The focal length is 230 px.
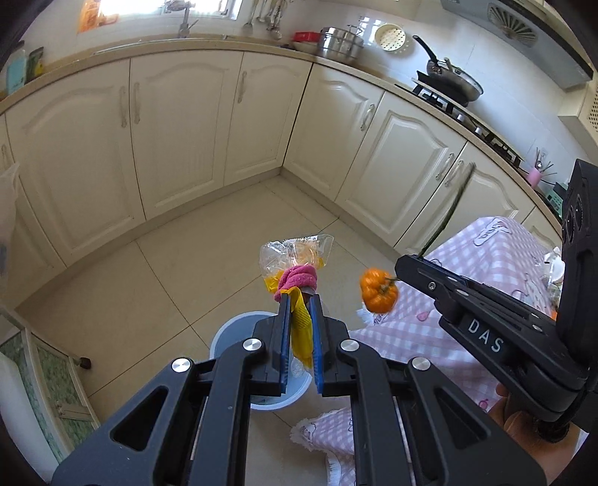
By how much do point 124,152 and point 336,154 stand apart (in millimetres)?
955

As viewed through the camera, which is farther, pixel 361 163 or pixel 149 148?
pixel 361 163

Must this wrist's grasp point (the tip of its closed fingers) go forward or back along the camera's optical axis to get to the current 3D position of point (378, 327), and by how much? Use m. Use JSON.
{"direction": "forward", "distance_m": 0.214}

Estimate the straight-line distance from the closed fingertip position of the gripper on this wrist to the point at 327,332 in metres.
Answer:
0.044

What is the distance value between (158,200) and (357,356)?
3.252 feet

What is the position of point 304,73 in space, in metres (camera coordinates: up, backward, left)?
(0.834, -0.907, -0.026)

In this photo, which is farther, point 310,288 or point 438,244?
point 438,244

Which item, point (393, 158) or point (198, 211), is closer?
point (393, 158)

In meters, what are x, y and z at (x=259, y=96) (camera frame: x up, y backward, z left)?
(0.638, -0.845, 0.170)

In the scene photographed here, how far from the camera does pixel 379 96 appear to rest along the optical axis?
806 millimetres

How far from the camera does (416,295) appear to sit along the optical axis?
0.376 meters

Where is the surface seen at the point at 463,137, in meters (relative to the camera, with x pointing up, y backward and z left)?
(0.416, -0.664, -0.647)

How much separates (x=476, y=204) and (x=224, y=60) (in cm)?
112.5

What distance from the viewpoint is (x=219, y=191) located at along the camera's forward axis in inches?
43.55

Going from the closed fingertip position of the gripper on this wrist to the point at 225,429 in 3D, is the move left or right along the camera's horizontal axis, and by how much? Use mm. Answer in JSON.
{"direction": "left", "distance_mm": 17}

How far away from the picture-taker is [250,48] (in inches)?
24.34

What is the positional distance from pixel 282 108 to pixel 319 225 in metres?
0.641

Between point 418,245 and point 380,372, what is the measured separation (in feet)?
3.691

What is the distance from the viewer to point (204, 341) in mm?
691

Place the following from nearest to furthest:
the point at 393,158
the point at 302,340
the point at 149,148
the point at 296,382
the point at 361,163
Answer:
the point at 302,340
the point at 296,382
the point at 149,148
the point at 393,158
the point at 361,163

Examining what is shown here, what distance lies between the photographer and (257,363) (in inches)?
2.84

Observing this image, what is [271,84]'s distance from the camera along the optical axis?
83.7cm

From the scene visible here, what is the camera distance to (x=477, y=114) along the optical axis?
893mm

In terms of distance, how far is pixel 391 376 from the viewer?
0.215ft

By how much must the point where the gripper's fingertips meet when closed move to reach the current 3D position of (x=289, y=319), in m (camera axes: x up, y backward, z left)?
(0.001, 0.031, 0.004)

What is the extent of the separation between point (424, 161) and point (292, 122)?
71.7 centimetres

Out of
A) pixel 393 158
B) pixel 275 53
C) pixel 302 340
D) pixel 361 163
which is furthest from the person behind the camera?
pixel 361 163
